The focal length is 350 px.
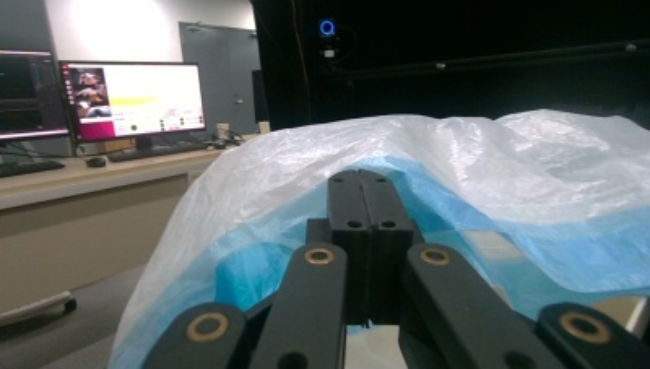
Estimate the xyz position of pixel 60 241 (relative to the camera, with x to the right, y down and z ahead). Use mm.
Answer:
(-918, 198, 1211)

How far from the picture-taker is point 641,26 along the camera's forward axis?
33.52 inches

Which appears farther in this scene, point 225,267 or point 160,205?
point 160,205

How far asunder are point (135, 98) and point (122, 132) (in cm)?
16.9

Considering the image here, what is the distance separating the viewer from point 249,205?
0.418ft

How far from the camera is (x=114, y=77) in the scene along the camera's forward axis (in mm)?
1546

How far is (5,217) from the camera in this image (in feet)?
3.600

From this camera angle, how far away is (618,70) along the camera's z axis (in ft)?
2.959

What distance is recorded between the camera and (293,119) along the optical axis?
1492mm

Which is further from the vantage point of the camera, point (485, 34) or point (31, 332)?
point (31, 332)

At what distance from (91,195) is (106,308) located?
0.710 meters

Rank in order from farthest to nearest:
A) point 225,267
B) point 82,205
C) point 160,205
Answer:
point 160,205
point 82,205
point 225,267

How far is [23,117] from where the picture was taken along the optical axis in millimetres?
1373

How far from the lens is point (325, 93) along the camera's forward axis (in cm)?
154.7

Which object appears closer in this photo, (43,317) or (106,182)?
(106,182)

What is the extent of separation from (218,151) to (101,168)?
1.530 feet

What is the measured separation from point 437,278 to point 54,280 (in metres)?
1.539

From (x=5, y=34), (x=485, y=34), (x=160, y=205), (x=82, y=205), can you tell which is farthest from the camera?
(x=5, y=34)

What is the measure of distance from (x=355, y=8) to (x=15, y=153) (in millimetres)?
1597

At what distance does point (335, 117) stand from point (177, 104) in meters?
0.808

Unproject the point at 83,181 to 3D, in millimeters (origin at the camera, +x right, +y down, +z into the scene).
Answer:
(-851, -11, 1228)

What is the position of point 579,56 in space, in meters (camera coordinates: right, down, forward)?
(0.673, -0.340, 0.930)

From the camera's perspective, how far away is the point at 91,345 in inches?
55.94
